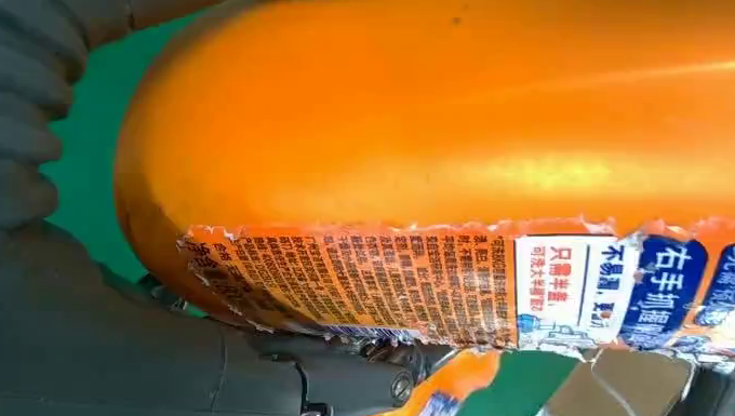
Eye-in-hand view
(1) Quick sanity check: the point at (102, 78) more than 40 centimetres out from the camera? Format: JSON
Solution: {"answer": false}
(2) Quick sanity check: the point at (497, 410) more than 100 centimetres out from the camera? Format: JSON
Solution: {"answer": false}
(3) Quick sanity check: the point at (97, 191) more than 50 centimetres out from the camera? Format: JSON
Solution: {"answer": false}
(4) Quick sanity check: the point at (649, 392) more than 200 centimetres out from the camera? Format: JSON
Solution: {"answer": false}
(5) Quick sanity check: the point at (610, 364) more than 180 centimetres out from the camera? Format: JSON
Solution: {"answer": false}
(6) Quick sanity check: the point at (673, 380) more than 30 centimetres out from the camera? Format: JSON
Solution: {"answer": true}
